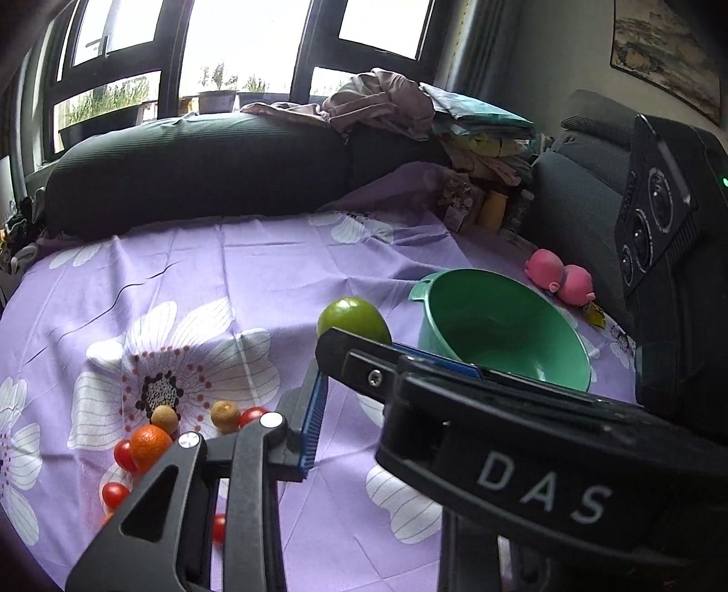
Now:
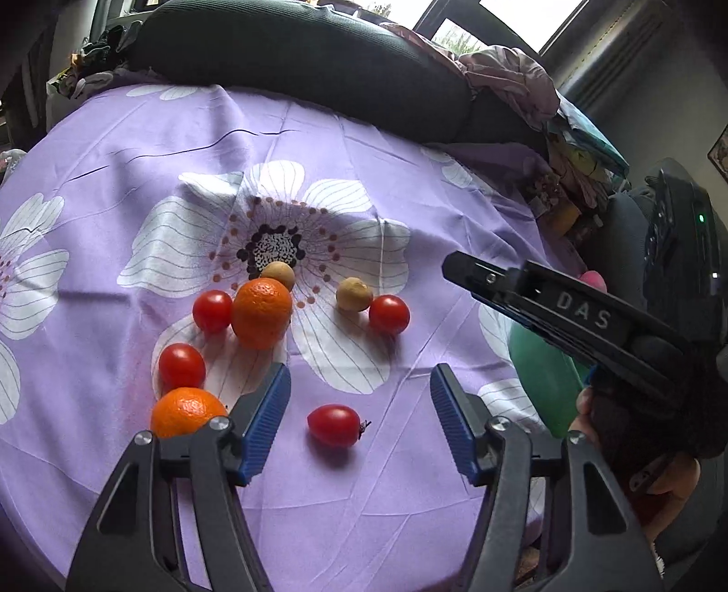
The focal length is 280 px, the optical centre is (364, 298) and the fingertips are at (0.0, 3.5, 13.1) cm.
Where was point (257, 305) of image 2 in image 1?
[138, 451]
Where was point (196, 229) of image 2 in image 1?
[105, 393]
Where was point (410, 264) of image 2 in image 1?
[279, 365]
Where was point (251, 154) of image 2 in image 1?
[134, 309]
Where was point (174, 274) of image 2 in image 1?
[99, 432]
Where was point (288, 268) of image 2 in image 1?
[168, 410]
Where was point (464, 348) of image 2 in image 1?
[353, 428]
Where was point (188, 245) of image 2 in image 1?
[104, 408]
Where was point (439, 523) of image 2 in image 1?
out of view
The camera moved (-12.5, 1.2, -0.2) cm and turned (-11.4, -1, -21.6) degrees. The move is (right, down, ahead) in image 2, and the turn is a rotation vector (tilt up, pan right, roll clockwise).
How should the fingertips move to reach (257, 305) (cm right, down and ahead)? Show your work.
Same point in image 1: (138, 451)
Lens distortion: too large to triangulate
Estimated depth ~ 14.5 cm
Right of the camera ~ -5.9 cm
Down from the camera ~ 0.4 cm
From the fingertips = (right, down, depth) - fingertips = (-5.9, 0.4, 14.5) - (0.0, 3.5, 13.1) = (-5.9, -3.1, 1.4) cm
Between the fingers? no
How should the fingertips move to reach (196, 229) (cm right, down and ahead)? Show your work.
Same point in image 1: (105, 393)
Lens distortion: too large to triangulate
Estimated depth ~ 17.5 cm
Right of the camera ~ -12.4 cm
Down from the camera ~ -5.1 cm
From the fingertips = (right, down, depth) - fingertips = (-12.4, -5.1, 17.5) - (0.0, 3.5, 13.1) = (-12.4, -8.6, 4.4) cm
Between the fingers? no
